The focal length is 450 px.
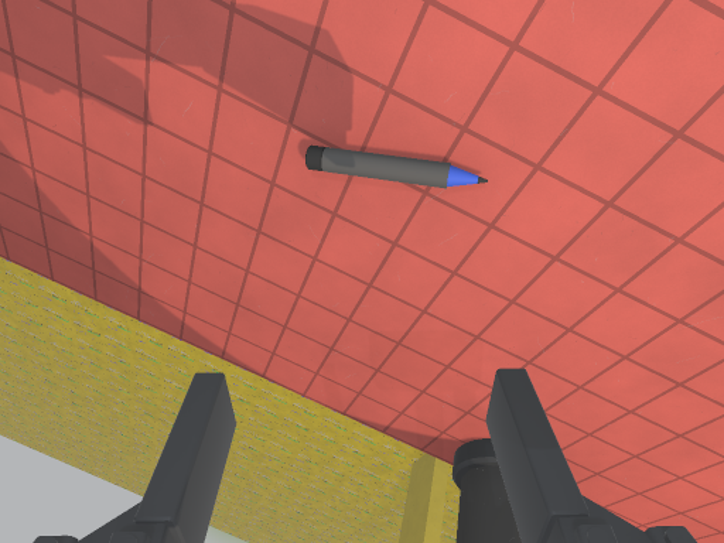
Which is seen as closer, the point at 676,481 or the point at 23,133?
the point at 23,133

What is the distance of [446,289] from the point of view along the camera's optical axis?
28.6 centimetres

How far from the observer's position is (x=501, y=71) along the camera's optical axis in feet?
0.645

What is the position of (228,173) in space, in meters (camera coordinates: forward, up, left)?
(0.271, 0.060, 0.081)

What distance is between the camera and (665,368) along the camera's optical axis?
0.281 m

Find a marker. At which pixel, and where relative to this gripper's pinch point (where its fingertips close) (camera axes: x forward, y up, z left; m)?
(388, 167), offset (0.098, 0.090, -0.014)

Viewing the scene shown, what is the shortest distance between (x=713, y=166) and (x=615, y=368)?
0.474 feet

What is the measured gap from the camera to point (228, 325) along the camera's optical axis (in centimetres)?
37.3

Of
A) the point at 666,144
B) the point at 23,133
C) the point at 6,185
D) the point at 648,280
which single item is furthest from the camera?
the point at 6,185

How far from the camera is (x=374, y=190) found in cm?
25.2

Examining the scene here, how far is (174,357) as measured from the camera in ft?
7.063

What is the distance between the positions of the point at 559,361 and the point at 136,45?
31.6 cm

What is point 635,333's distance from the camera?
26.9 cm

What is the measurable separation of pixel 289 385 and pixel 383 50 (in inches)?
11.80

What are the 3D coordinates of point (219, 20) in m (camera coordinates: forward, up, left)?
(0.214, 0.121, 0.068)

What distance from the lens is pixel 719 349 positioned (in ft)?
0.858

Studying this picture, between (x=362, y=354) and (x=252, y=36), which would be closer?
(x=252, y=36)

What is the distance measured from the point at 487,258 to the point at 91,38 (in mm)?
248
